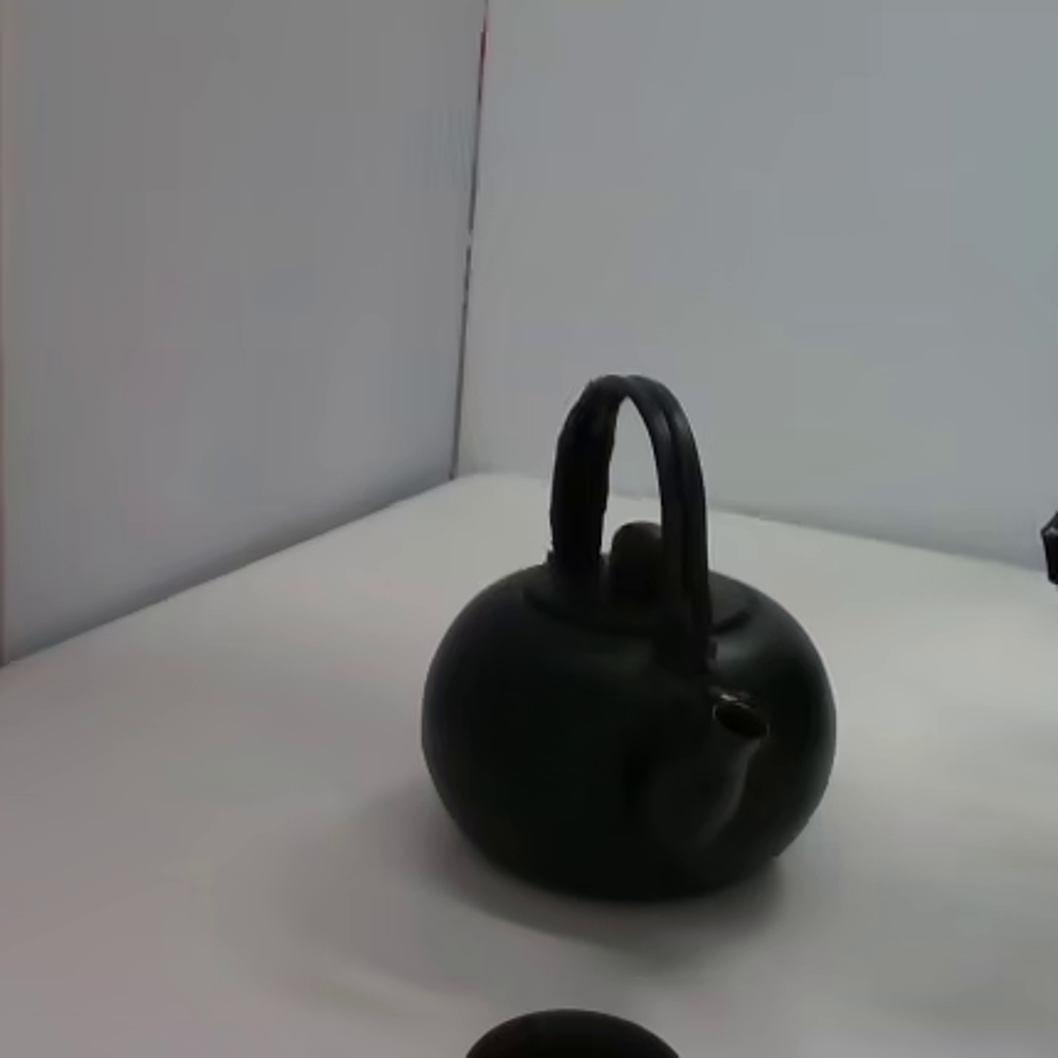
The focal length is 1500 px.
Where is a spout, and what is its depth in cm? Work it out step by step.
Position in the image: (699, 785)
Endpoints: (680, 750), (739, 802)
Span in pixels = sqrt((739 - 680)^2 + (802 - 750)^2) = 79 px
Real span ≈ 2.2 cm
Depth = focal length * real span / span in pixels = 1500 * 2.2 / 79 = 41.8 cm
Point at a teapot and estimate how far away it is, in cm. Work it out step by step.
Position in the image: (627, 706)
Endpoints: (427, 765), (746, 588)
Span in pixels = sqrt((746 - 427)^2 + (765 - 588)^2) = 365 px
Real span ≈ 11.6 cm
Depth = focal length * real span / span in pixels = 1500 * 11.6 / 365 = 47.7 cm
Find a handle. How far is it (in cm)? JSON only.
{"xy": [583, 459], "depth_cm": 47.2}
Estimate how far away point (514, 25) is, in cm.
91.9
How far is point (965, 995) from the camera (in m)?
0.434
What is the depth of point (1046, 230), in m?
0.846
